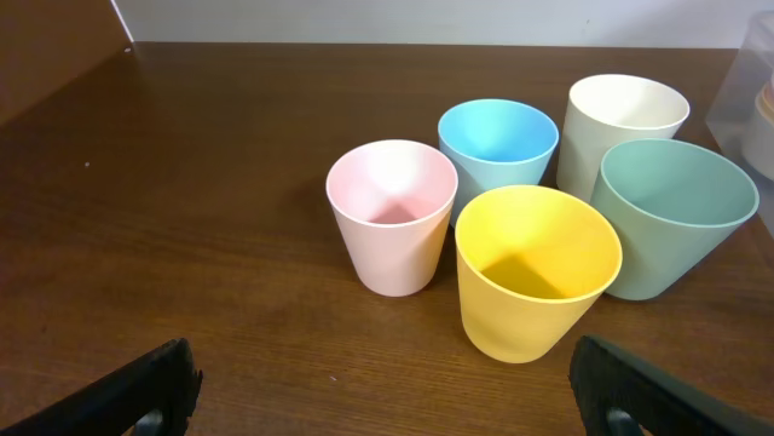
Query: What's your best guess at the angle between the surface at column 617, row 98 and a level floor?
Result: 75°
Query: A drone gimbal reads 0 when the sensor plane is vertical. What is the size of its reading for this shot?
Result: 45°
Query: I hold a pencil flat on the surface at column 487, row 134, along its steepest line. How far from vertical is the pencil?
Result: 8°
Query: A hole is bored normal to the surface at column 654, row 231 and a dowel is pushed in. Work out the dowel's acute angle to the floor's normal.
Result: 82°
